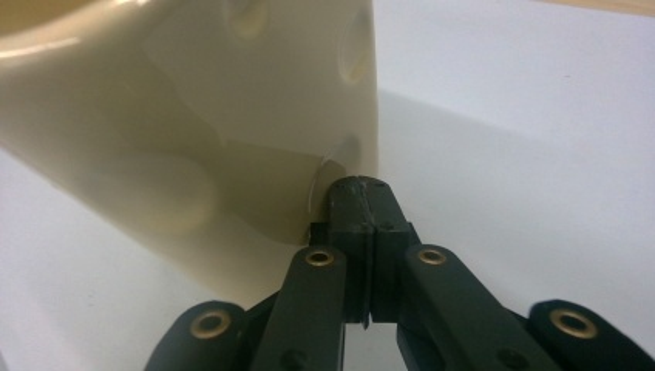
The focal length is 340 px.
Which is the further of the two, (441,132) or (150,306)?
(441,132)

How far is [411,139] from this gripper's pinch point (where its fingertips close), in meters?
0.064

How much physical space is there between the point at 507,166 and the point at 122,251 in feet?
0.567

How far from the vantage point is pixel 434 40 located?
0.663 ft

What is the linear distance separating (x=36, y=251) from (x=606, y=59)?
0.295m

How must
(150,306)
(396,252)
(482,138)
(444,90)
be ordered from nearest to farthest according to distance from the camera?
(396,252) → (150,306) → (482,138) → (444,90)

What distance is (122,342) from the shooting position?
0.410ft

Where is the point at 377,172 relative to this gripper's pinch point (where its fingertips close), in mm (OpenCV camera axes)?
(14, -12, 41)

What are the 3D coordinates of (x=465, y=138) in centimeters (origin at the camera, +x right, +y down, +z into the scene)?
(6.4, -2.2, 15.6)

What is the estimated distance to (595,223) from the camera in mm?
124

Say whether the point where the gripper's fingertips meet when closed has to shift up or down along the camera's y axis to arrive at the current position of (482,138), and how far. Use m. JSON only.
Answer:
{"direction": "up", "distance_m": 0.028}

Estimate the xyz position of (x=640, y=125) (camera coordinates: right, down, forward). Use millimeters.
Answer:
(136, -26, 144)

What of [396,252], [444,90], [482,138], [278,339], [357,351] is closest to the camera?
[278,339]

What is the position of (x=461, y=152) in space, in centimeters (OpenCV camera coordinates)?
(6.1, -1.5, 15.1)

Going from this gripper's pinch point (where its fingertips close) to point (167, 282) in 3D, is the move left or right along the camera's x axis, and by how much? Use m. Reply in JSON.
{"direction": "left", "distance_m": 0.074}

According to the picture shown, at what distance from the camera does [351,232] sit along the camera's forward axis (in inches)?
3.06

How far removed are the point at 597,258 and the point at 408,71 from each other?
12.5 centimetres

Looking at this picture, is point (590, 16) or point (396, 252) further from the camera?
point (590, 16)

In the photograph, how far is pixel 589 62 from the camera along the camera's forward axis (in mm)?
171

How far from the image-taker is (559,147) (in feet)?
0.474

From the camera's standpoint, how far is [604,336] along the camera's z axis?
0.052 m

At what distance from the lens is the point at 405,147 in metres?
0.158

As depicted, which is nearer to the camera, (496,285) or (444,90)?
(496,285)

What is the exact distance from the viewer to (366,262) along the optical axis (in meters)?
0.078

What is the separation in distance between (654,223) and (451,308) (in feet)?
0.384

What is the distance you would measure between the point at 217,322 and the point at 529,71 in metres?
0.189

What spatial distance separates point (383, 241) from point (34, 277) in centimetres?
16.2
